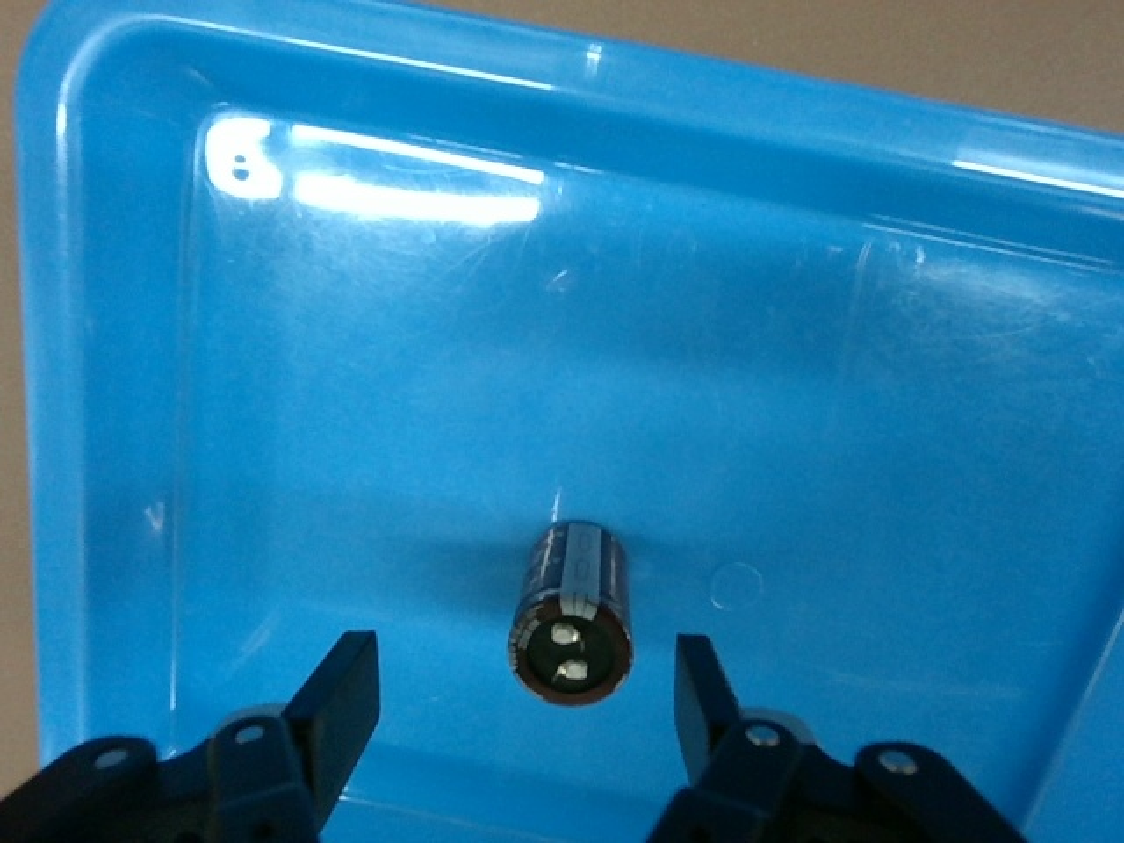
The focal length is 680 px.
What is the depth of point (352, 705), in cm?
13.9
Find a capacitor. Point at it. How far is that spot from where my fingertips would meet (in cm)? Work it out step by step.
Where the fingertips would meet: pixel (524, 686), depth: about 16.4 cm
Capacitor: pixel (571, 640), depth: about 16.3 cm
Forward = object depth - fingertip depth = 16.3 - 16.4 = -0.1 cm
Right of the fingertips: about 1.1 cm
Down from the fingertips: about -1.2 cm
Distance = sqrt(forward^2 + right^2 + down^2) = sqrt((-0.1)^2 + 1.1^2 + (-1.2)^2) = 1.6 cm
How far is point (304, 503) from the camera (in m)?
0.207
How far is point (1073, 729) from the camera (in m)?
0.211
